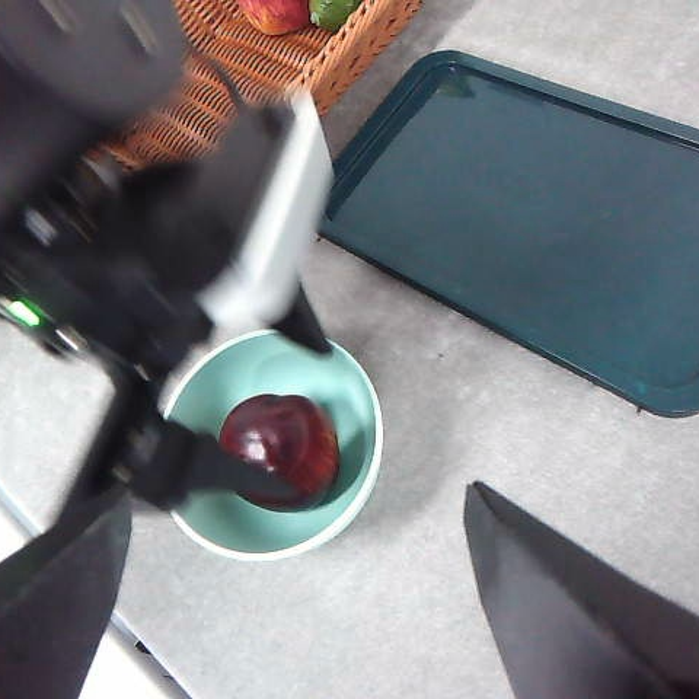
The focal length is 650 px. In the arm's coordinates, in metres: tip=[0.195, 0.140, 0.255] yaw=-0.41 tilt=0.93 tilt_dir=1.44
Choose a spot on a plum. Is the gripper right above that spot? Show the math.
Plum: at (281, 450)
Spot straight below the gripper: (458, 636)
Error right in the picture ≈ -0.067 m
Error up in the picture ≈ 0.077 m
Picture right, in the arm's axes = (cos(yaw), sin(yaw)) = (cos(-0.41), sin(-0.41)) = (0.917, -0.399)
Picture up, in the arm's axes = (-sin(yaw), cos(yaw)) = (0.399, 0.917)
Move = error right × picture right + error up × picture up = -0.067 × (0.917, -0.399) + 0.077 × (0.399, 0.917) = (-0.031, 0.097) m
Goal = tip + move = (0.195, 0.140) + (-0.031, 0.097) = (0.164, 0.237) m
Length of the move = √((-0.031)² + 0.097²) = 0.102 m
Lined up (within 0.02 m)? 0.102 ≥ 0.02, so no
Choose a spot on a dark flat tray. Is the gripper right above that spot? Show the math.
Dark flat tray: at (548, 219)
Spot straight below the gripper: (458, 636)
Error right in the picture ≈ 0.077 m
Error up in the picture ≈ 0.223 m
Picture right, in the arm's axes = (cos(yaw), sin(yaw)) = (cos(-0.41), sin(-0.41)) = (0.917, -0.399)
Picture up, in the arm's axes = (-sin(yaw), cos(yaw)) = (0.399, 0.917)
Move = error right × picture right + error up × picture up = 0.077 × (0.917, -0.399) + 0.223 × (0.399, 0.917) = (0.160, 0.174) m
Goal = tip + move = (0.195, 0.140) + (0.160, 0.174) = (0.355, 0.314) m
Length of the move = √(0.160² + 0.174²) = 0.236 m
Lined up (within 0.02 m)? 0.236 ≥ 0.02, so no
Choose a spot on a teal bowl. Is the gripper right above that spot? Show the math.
Teal bowl: at (361, 415)
Spot straight below the gripper: (458, 636)
Error right in the picture ≈ -0.035 m
Error up in the picture ≈ 0.105 m
Picture right, in the arm's axes = (cos(yaw), sin(yaw)) = (cos(-0.41), sin(-0.41)) = (0.917, -0.399)
Picture up, in the arm's axes = (-sin(yaw), cos(yaw)) = (0.399, 0.917)
Move = error right × picture right + error up × picture up = -0.035 × (0.917, -0.399) + 0.105 × (0.399, 0.917) = (0.010, 0.110) m
Goal = tip + move = (0.195, 0.140) + (0.010, 0.110) = (0.205, 0.250) m
Length of the move = √(0.010² + 0.110²) = 0.110 m
Lined up (within 0.02 m)? 0.110 ≥ 0.02, so no
